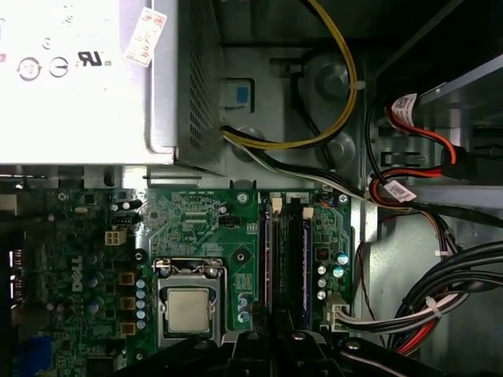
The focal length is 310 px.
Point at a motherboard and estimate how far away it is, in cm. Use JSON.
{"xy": [135, 272], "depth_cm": 22.5}
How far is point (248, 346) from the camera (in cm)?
10.0
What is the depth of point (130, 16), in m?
0.084
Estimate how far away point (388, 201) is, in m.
0.206
